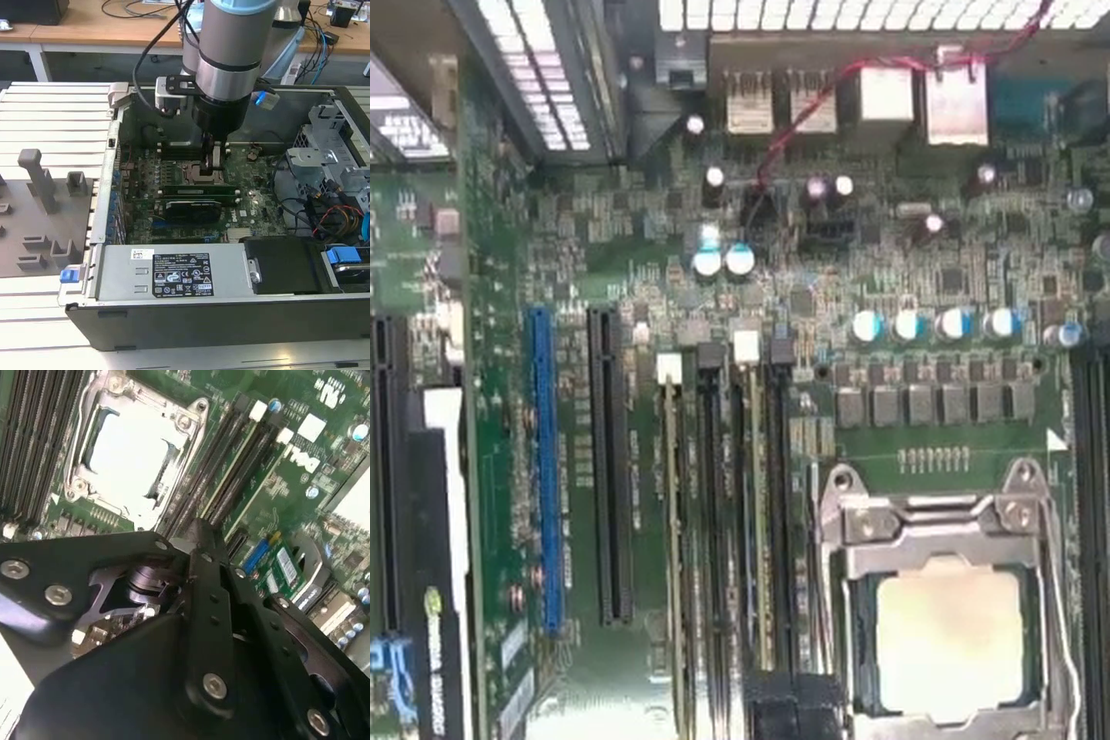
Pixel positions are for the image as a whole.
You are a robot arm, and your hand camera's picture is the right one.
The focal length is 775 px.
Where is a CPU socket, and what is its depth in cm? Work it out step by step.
Location: (948, 605)
Edges: (822, 619), (1065, 613)
Size in pixels = √((1065 - 822)² + (619 - 613)²) = 243 px
Physical size ≈ 7.3 cm
Depth = focal length · physical size / size in pixels = 775 · 7.3 / 243 = 23.3 cm
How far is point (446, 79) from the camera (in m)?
0.159
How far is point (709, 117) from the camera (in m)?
0.223
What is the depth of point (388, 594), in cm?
21.7
